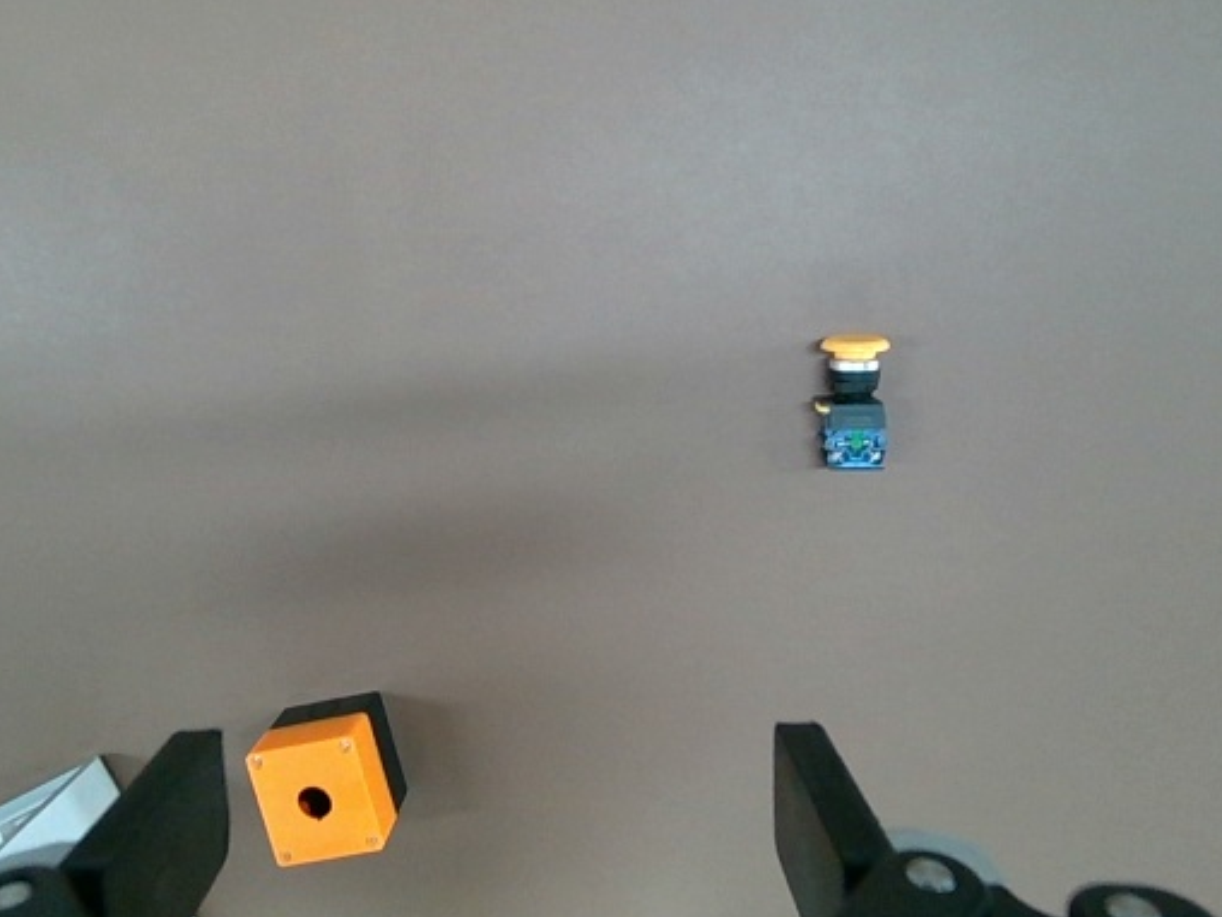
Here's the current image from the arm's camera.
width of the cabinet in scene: 3.6 inches
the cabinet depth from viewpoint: 22.6 inches
